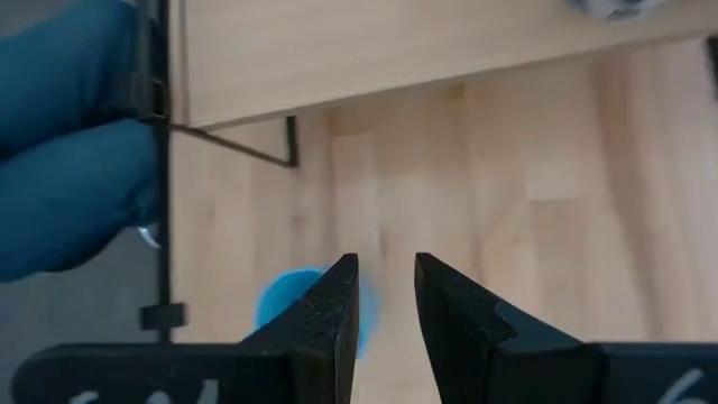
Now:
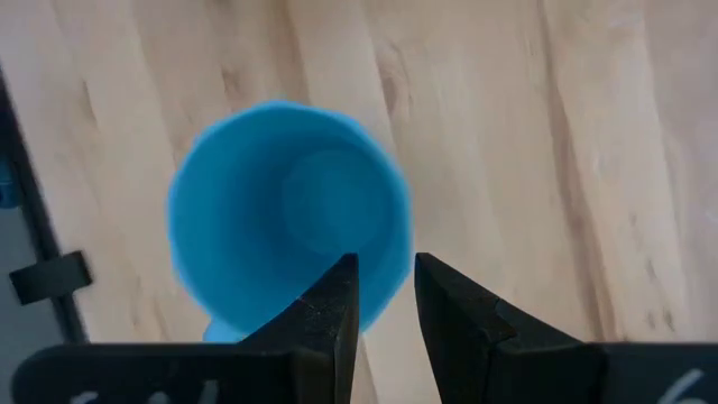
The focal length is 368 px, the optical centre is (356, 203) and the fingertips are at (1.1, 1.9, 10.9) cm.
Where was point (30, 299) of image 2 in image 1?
[147, 326]
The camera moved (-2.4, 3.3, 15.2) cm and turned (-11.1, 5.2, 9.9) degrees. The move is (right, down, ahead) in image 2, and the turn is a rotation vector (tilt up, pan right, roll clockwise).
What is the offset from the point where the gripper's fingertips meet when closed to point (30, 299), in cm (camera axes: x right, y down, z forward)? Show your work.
Same point in image 1: (147, 326)
Lens distortion: small
Without the rotation = (147, 326) rotated by (11.1, -5.2, -9.9) degrees = (132, 292)
Shift in x = 132 − 30 = 102 px
Pixels from centre = 132 − 356 = -224 px
Depth = (focal length × move right − pixels from centre × move ahead) ÷ shift = (368 × (-2.4) − (-224) × 15.2) ÷ 102 = (-883.2 − (-3404.8)) ÷ 102 = 2521.6 ÷ 102 = 24.7 cm
Right of the camera ≈ -22.2 cm
Down from the camera ≈ 6.5 cm
Offset = (right, down, depth) − fingertips = (-22.2, 6.5, 24.7) − (1.1, 1.9, 10.9) = (-23.3, 4.6, 13.8) cm
Between the fingers? no
